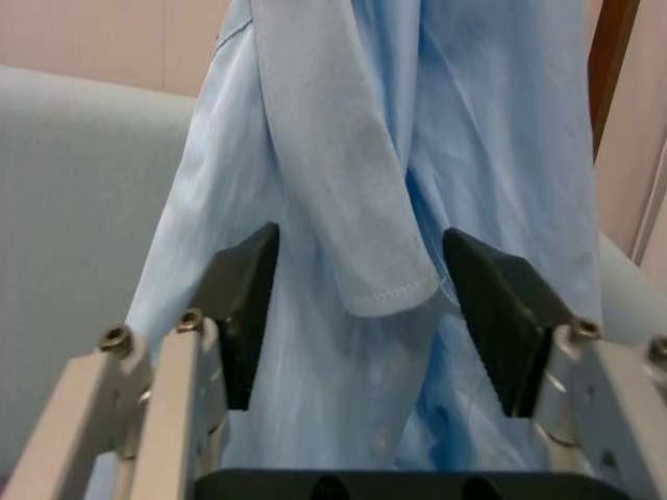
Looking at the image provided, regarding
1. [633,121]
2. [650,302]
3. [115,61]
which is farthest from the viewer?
[633,121]

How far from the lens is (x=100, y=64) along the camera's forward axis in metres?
0.523

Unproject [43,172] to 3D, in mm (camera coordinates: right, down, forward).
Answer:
(-348, -72, 405)

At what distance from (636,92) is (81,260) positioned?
3.562 ft

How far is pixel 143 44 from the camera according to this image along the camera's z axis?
53.0cm

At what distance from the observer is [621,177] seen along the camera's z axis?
2.612 feet

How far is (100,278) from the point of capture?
44.3cm

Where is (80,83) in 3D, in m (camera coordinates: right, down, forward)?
(-0.313, -0.158, 0.419)

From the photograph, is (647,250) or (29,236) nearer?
(29,236)

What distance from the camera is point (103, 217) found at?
1.410ft

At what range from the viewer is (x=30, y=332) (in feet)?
1.429

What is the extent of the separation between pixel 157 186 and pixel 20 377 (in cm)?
26.3

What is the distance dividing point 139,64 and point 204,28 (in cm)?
11.3

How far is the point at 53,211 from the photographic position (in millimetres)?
415

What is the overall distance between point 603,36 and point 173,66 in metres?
0.726

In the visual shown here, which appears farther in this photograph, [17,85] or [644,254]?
[644,254]

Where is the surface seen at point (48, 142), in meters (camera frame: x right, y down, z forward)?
(-0.338, -0.099, 0.402)

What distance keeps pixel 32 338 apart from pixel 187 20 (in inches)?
16.02

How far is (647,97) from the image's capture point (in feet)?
2.476

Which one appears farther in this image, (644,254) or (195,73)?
(644,254)

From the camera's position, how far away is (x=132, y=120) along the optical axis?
42.0 cm

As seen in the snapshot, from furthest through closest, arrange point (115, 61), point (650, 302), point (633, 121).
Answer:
point (633, 121) → point (115, 61) → point (650, 302)

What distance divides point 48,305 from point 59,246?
63 mm
